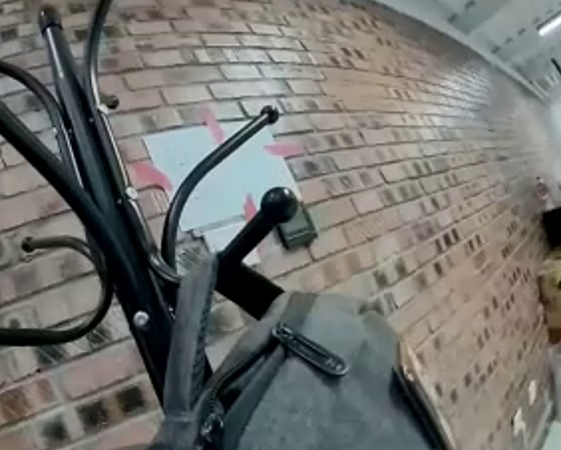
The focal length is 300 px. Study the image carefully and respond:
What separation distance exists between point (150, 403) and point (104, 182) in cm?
36.0

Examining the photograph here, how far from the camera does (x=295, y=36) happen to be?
3.124 ft

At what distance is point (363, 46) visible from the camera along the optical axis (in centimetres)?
117.7

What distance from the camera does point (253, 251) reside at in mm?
569

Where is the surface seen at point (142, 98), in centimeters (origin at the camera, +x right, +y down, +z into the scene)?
(-26.7, -27.4, 57.7)

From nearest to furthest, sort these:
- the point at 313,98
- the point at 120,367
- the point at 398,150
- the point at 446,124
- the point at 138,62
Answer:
1. the point at 120,367
2. the point at 138,62
3. the point at 313,98
4. the point at 398,150
5. the point at 446,124

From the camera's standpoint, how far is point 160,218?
0.501 m

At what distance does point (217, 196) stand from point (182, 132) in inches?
6.07

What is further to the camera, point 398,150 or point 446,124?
point 446,124

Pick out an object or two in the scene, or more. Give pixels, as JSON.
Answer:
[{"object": "grey strap", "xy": [186, 321]}]

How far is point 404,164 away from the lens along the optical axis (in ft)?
3.264

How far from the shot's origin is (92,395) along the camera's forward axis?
1.110 ft

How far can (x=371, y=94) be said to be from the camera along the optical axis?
3.428 feet

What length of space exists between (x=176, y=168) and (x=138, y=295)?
0.406 metres

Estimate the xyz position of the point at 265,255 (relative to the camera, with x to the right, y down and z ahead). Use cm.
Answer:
(-2.7, 5.8, 58.2)

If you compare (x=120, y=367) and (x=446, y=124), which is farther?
(x=446, y=124)

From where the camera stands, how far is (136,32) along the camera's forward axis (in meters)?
0.643

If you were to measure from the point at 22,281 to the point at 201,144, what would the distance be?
0.423 metres
